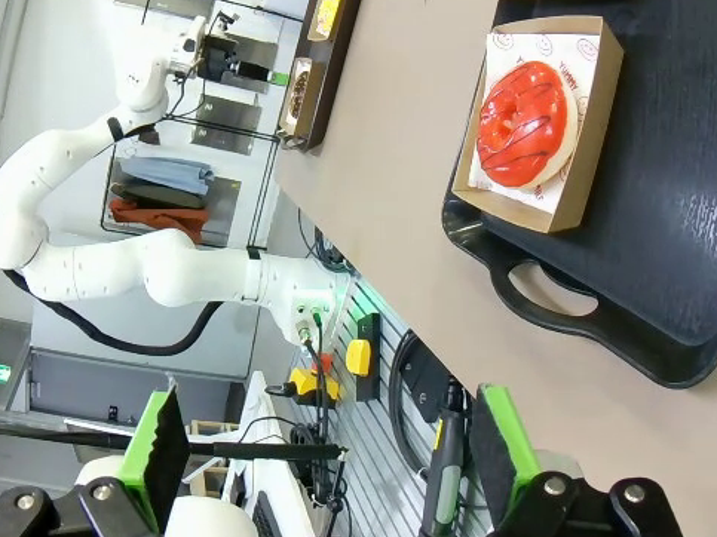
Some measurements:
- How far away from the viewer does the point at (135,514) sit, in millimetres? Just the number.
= 82
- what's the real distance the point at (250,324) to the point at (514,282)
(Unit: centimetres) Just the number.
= 462.7
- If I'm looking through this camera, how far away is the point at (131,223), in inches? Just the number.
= 164.0
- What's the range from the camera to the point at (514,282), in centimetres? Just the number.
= 38.6
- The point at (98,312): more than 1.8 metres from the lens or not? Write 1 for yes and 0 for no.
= 1
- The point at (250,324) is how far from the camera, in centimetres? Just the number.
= 485.1
